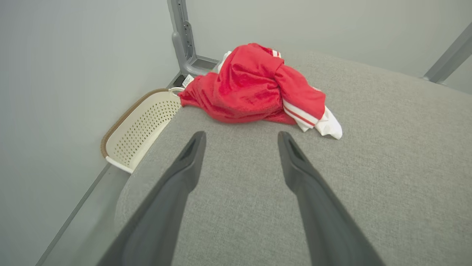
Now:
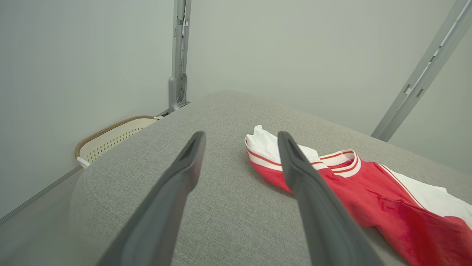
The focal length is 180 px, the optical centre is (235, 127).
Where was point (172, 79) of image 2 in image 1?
[175, 34]
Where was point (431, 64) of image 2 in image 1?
out of view
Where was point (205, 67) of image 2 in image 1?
[212, 9]
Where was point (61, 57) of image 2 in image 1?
[38, 57]
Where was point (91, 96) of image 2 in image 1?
[93, 88]
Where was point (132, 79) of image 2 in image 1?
[131, 51]
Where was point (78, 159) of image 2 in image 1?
[107, 159]
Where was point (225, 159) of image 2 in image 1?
[275, 173]
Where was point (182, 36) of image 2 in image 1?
out of view
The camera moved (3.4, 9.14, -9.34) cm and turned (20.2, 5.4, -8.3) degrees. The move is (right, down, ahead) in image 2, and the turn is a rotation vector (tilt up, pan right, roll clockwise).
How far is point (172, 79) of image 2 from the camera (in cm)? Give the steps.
Match in image 1: (175, 34)
Lens distortion: small
Without the rotation = (175, 34) rotated by (-20.2, -5.4, 8.3) degrees = (172, 95)
Disparity in y = 95 - 79 = 16 px
Pixels from centre = 95 - 127 = -32 px
Depth = (focal length · move down - pixels from centre · move ahead) / disparity = (180 · 9.14 - (-32) · (-9.34)) / 16 = (1645.2 - 298.88) / 16 = 1346.32 / 16 = 84.1 cm
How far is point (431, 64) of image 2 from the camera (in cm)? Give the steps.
Match in image 1: out of view, so can't triangulate
Depth by eye ≈ 59.7 cm
